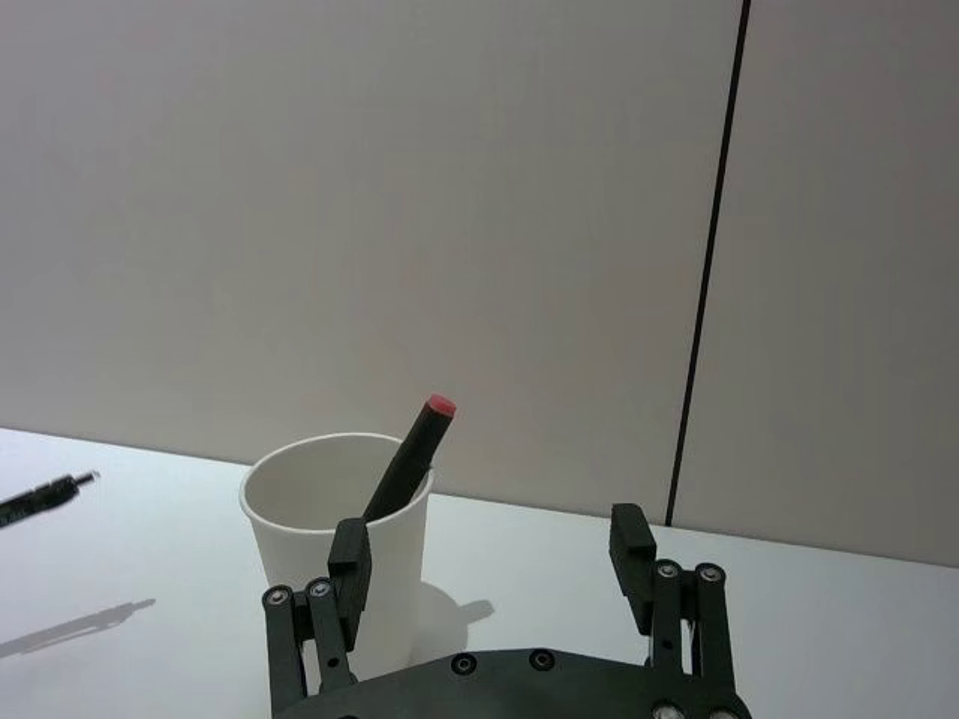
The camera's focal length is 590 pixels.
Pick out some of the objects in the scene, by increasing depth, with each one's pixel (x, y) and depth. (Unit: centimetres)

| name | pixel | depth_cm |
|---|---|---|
| black marker with red end | [397, 486] | 27.2 |
| black pen | [53, 495] | 28.8 |
| white cup | [294, 499] | 29.6 |

